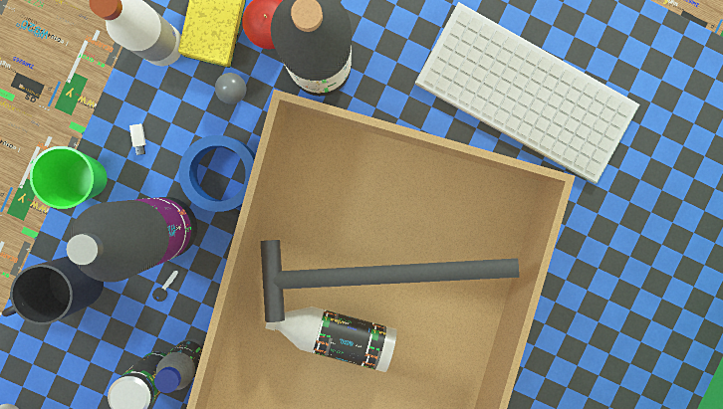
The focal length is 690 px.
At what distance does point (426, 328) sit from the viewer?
1004mm

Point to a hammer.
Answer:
(366,276)

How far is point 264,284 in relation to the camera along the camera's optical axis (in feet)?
3.06

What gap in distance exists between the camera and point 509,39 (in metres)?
0.98

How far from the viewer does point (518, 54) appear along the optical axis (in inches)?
38.48

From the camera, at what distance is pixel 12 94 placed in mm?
1848

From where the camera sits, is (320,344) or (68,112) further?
(68,112)

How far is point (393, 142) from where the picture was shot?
993 mm

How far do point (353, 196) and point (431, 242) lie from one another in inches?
5.21

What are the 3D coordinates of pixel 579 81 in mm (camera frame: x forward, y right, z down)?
(980, 311, -177)

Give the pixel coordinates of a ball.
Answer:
[230,88]

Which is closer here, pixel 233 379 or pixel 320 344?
pixel 320 344

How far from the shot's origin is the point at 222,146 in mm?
978

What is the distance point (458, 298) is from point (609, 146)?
309 mm

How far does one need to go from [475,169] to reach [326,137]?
0.22 m

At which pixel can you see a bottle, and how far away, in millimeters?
(178, 366), 893 millimeters

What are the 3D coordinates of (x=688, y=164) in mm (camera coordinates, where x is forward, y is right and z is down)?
(1004, 483, -59)

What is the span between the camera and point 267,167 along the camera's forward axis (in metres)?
0.94

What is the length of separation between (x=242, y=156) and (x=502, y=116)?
369mm
